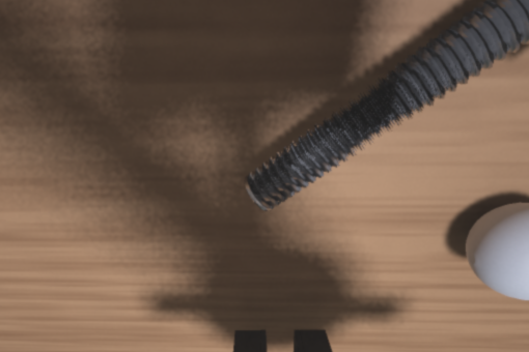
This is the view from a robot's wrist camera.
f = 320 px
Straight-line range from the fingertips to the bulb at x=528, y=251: 9.1 centimeters.
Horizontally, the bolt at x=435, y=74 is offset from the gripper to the right.
